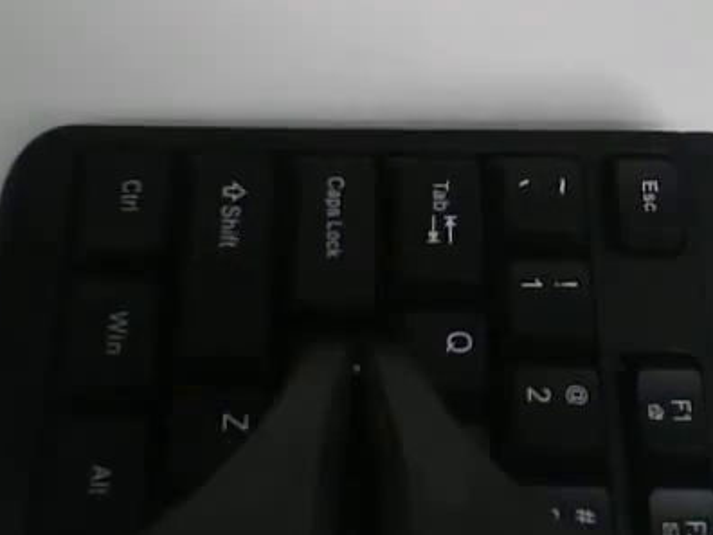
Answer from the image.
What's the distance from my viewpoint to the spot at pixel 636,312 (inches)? 6.3
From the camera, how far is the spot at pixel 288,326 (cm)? 15.7
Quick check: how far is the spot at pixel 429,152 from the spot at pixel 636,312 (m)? 0.047
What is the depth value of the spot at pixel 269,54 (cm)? 18.9
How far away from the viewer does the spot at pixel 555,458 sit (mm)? 151
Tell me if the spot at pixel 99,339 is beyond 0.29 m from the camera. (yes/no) No.
